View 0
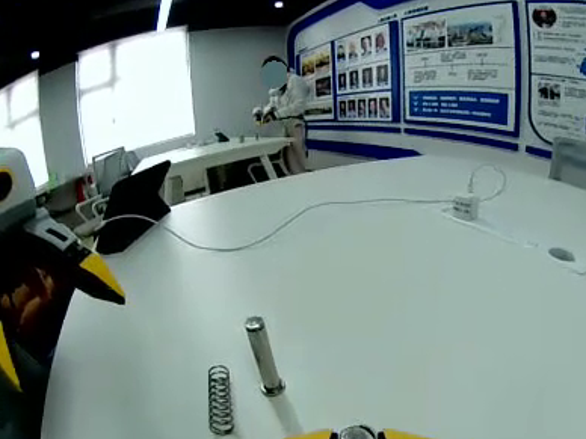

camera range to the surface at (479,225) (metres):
0.42
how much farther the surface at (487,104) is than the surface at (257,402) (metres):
1.77
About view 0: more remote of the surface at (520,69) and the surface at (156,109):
surface at (156,109)
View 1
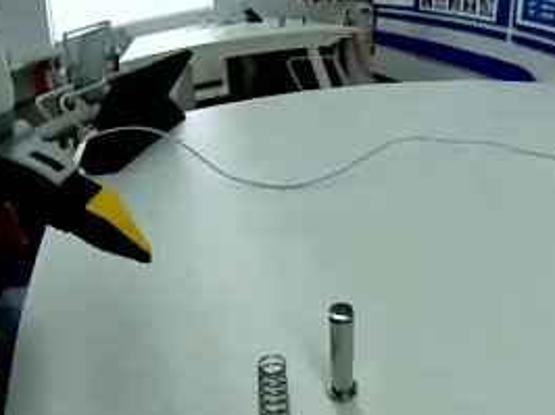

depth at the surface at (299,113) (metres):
0.69
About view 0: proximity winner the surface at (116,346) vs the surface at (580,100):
surface at (116,346)
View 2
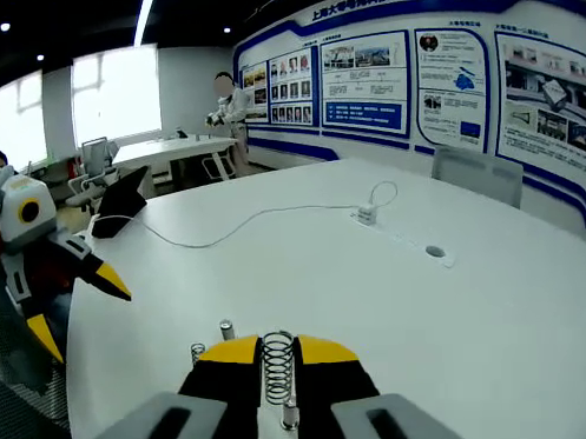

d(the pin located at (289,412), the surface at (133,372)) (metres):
0.18
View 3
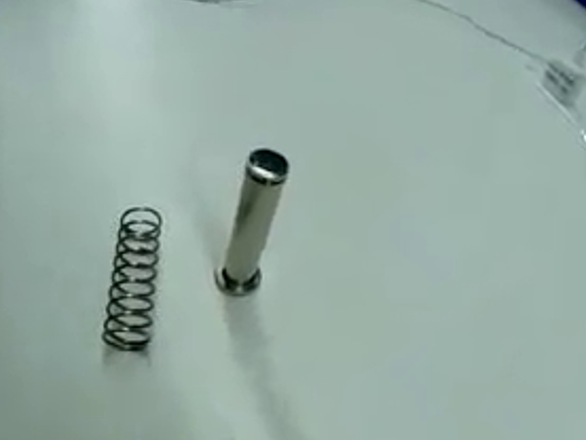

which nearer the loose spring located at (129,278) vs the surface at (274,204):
surface at (274,204)
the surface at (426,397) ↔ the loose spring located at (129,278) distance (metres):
0.12
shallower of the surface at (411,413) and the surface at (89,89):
surface at (411,413)
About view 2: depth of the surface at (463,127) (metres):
1.59
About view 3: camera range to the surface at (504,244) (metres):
0.22
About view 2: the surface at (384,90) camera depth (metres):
2.06
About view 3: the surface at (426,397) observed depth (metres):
0.15
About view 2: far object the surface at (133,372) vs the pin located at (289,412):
surface at (133,372)
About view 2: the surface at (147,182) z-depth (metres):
2.12
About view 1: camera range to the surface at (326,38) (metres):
2.13
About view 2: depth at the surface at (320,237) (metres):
0.47
